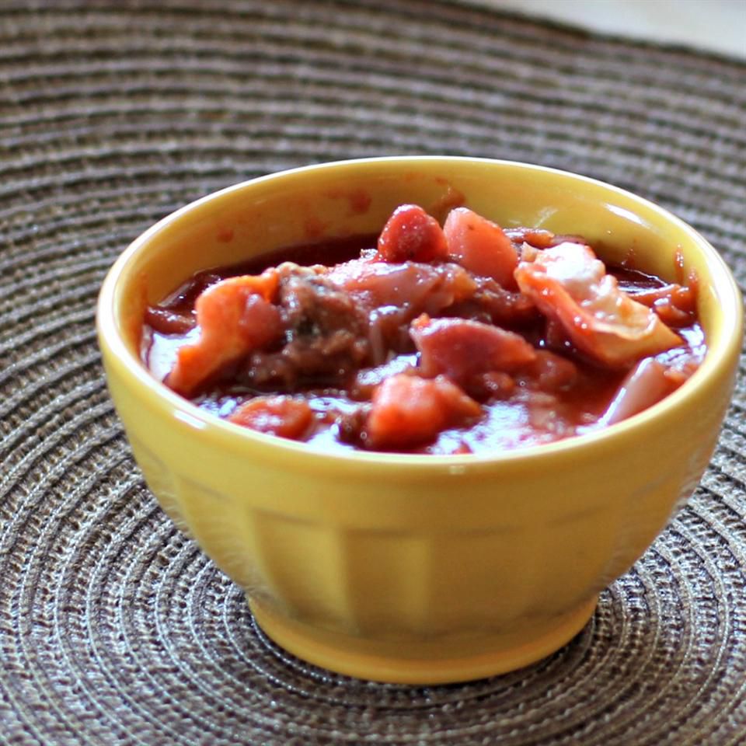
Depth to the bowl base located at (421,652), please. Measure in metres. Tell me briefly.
The bowl base located at (421,652) lies at roughly 0.362m from the camera.

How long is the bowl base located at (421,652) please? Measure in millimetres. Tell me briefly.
The real-world length of the bowl base located at (421,652) comes to approximately 59mm.

